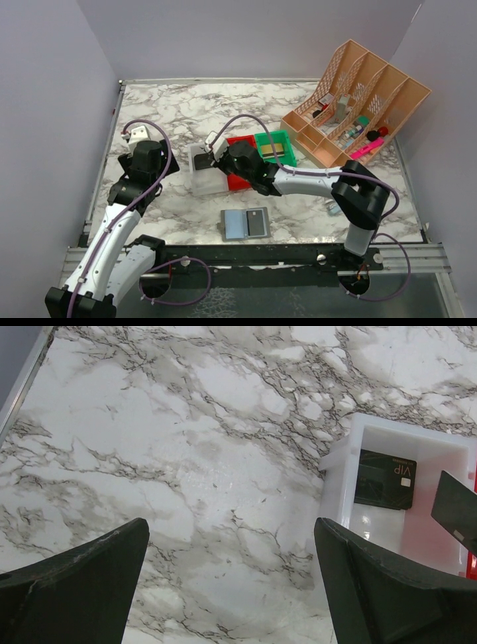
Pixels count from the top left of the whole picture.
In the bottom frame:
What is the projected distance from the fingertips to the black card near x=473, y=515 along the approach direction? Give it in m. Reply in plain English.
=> Measured along the approach axis, the fingertips are short of the black card near x=473, y=515 by 0.026 meters.
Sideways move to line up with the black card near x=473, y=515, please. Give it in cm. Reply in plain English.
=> The arm's lateral step to align the jaws with the black card near x=473, y=515 is 15.9 centimeters to the right.
